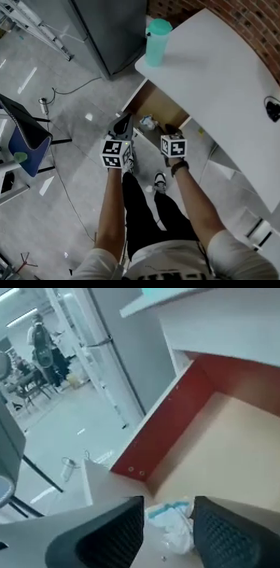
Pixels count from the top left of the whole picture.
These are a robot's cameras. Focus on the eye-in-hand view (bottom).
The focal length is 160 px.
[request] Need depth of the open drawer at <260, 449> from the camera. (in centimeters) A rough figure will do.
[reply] 20 cm
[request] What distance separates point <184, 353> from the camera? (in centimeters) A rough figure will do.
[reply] 27 cm
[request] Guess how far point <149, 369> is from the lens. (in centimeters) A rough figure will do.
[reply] 66 cm
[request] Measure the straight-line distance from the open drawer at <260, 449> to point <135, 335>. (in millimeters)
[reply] 575 mm
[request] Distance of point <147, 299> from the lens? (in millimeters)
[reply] 144 mm
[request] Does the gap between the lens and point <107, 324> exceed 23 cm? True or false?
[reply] true
